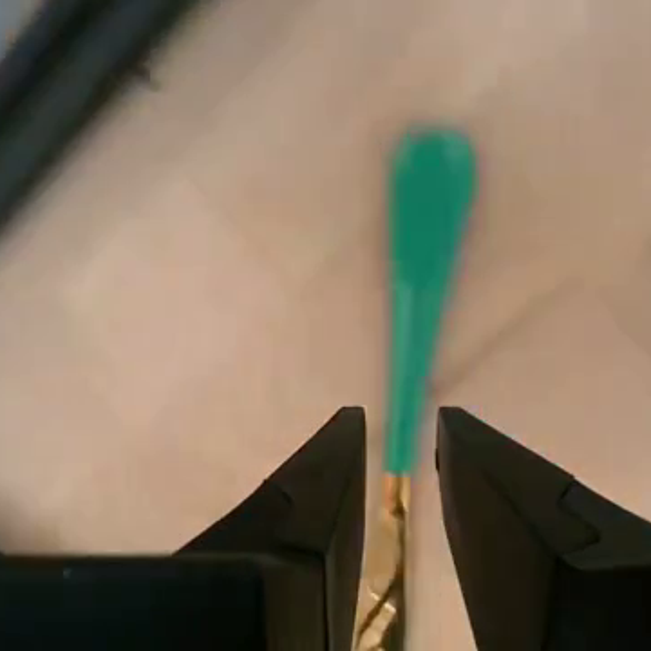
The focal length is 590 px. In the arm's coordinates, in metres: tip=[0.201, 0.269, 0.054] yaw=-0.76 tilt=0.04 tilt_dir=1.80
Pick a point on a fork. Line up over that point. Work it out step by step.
Fork: pixel (418, 288)
Spot straight below the gripper: (401, 335)
Error right in the picture ≈ 0.004 m
Error up in the picture ≈ 0.013 m
Picture right, in the arm's axes = (cos(yaw), sin(yaw)) = (cos(-0.76), sin(-0.76)) = (0.725, -0.689)
Picture up, in the arm's axes = (-sin(yaw), cos(yaw)) = (0.689, 0.725)
Move = error right * picture right + error up * picture up = 0.004 * (0.725, -0.689) + 0.013 * (0.689, 0.725) = (0.012, 0.007) m
Target = tip + move = (0.201, 0.269) + (0.012, 0.007) = (0.213, 0.276) m
Length of the move = sqrt(0.012^2 + 0.007^2) = 0.014 m
Already lined up (within 0.02 m)? 0.014 < 0.02, so yes
